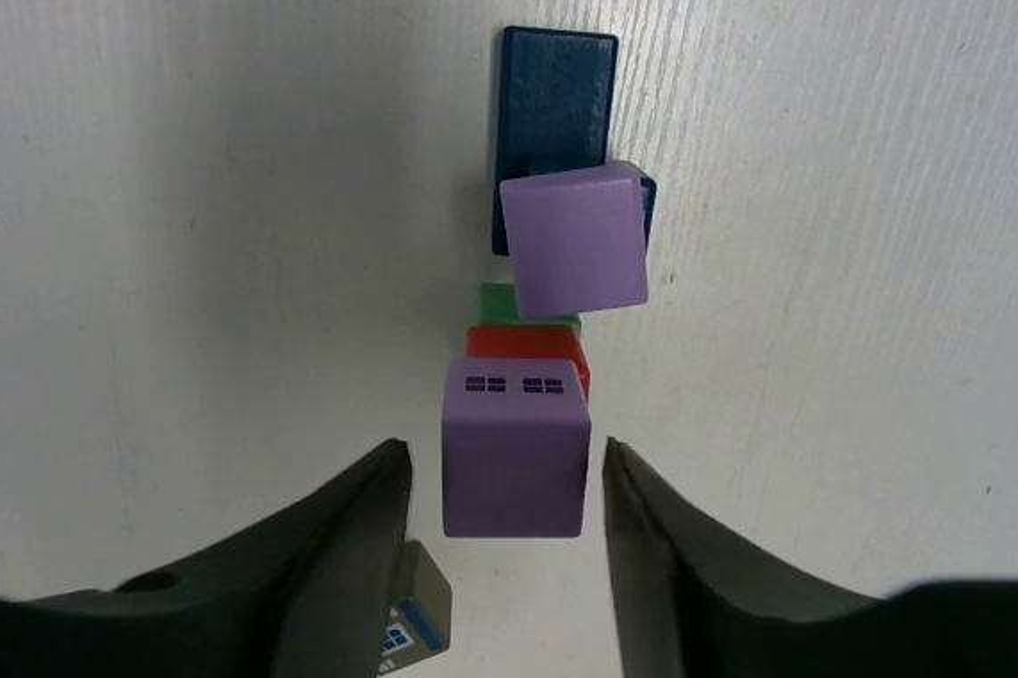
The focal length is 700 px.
**Treated as a south-up map, would the green block at pixel (x=496, y=295) lie to the north of the purple cube at pixel (x=517, y=418)?**
no

**If the purple cube at pixel (x=517, y=418) and the green block at pixel (x=496, y=295) were towed in a line straight toward the camera, would the purple cube at pixel (x=517, y=418) be in front?**
yes

**Sweeping your gaze up the frame from its lower edge, which would you notice first, the purple cube at pixel (x=517, y=418) or the green block at pixel (x=496, y=295)?**
the purple cube

